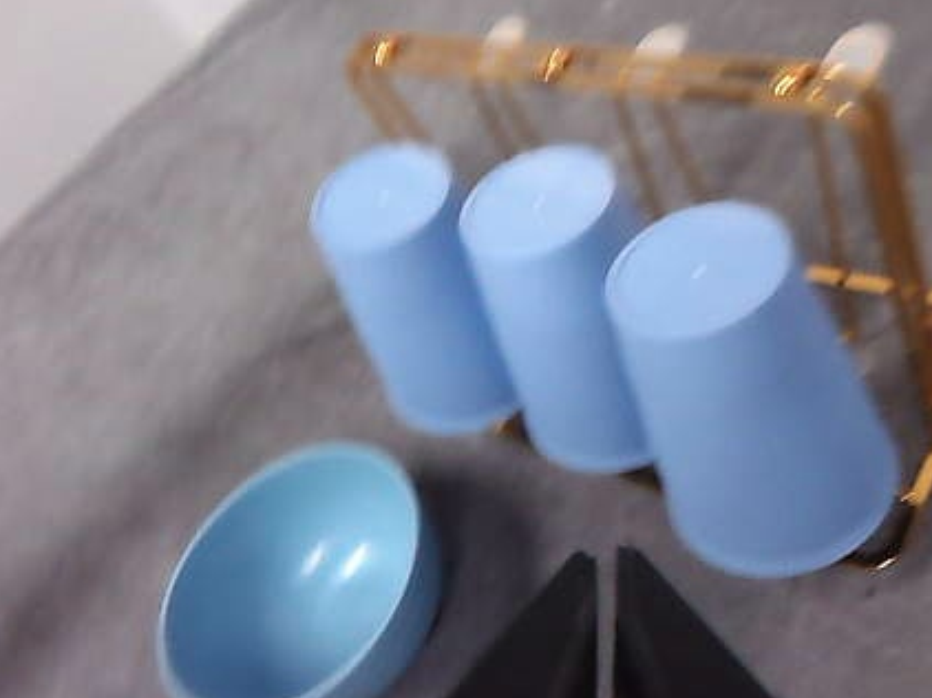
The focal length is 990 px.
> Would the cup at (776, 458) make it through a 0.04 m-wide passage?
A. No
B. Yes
A
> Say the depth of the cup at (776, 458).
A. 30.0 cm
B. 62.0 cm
A
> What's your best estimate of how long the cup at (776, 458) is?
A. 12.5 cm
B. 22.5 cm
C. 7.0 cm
A
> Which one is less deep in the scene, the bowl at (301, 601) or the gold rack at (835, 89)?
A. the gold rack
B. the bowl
A
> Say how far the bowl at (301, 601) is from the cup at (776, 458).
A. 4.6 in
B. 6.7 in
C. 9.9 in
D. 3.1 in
C
